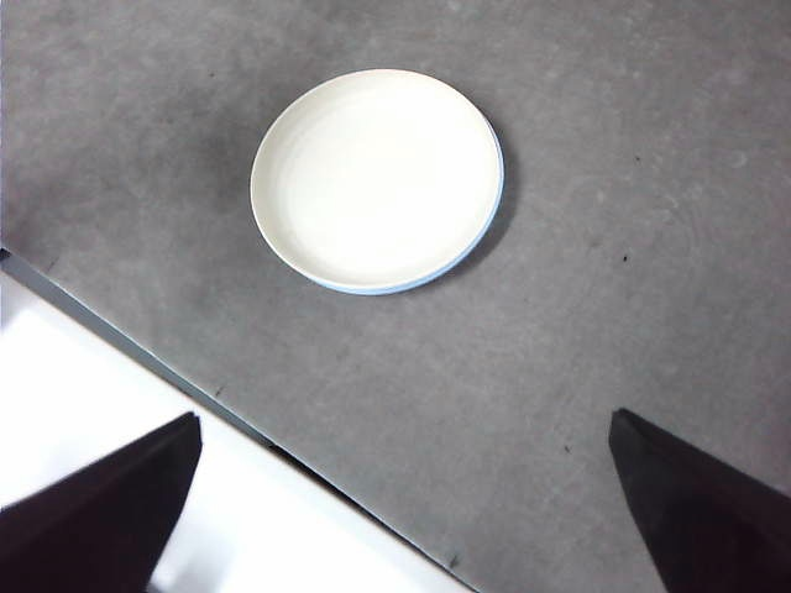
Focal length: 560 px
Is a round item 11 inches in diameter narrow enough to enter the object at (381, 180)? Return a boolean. false
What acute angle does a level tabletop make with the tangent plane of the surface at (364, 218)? 1°
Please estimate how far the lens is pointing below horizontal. 67°
